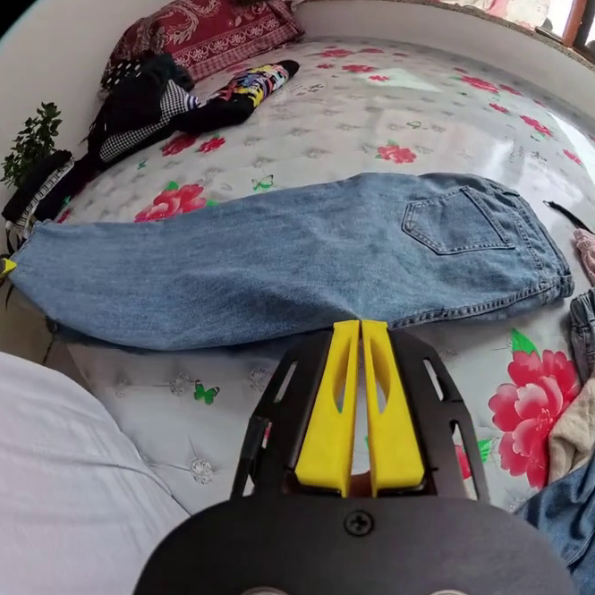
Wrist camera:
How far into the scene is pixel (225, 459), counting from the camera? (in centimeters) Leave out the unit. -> 28.7
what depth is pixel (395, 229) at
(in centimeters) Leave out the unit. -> 36.5
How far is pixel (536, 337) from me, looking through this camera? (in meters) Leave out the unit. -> 0.273
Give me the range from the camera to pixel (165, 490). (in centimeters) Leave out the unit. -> 27.7
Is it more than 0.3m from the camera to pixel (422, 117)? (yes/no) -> Yes
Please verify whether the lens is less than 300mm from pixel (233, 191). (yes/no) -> No
